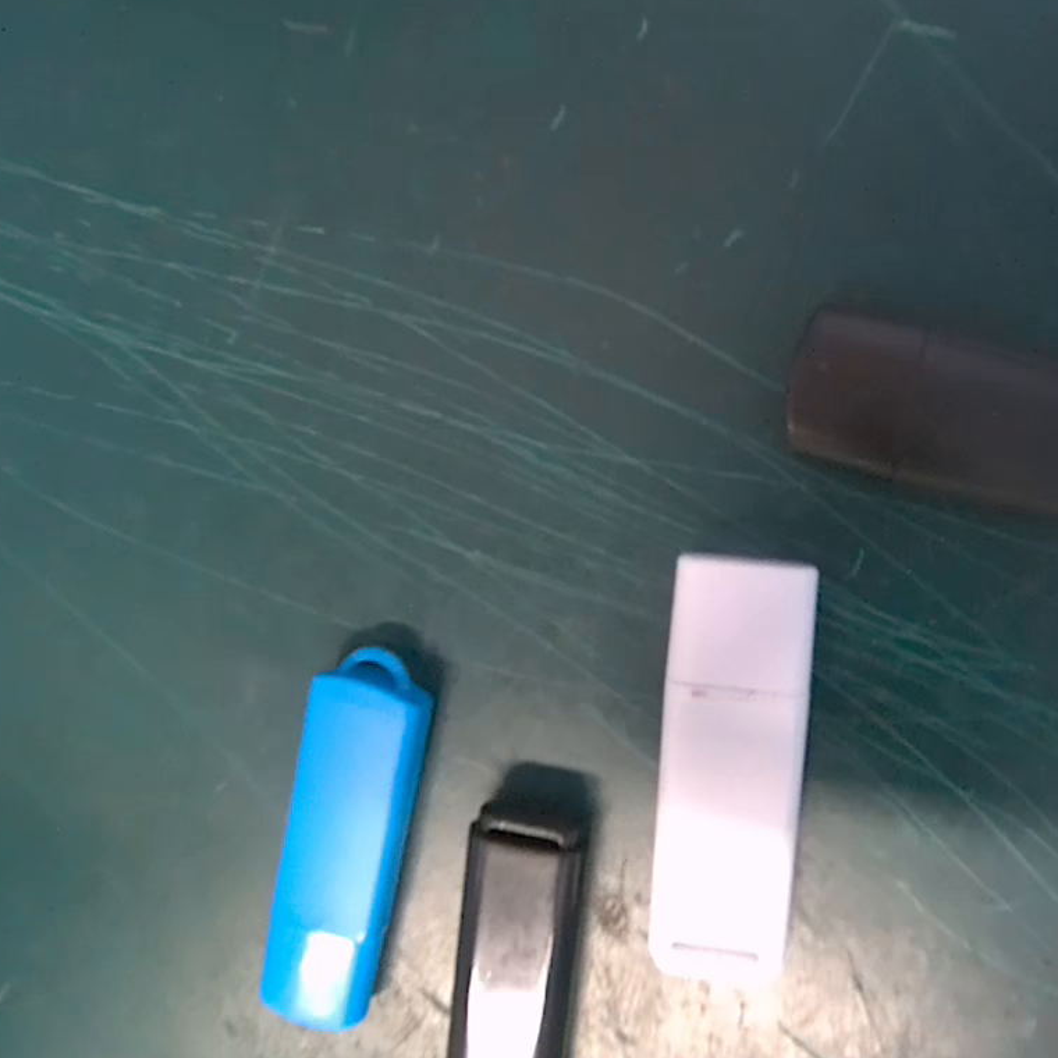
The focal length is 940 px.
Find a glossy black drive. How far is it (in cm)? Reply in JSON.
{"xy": [511, 977], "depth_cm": 13.8}
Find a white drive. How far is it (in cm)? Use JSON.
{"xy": [734, 776], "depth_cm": 13.4}
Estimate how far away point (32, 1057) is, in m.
0.159
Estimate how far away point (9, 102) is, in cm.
13.9
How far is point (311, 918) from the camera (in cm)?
14.0
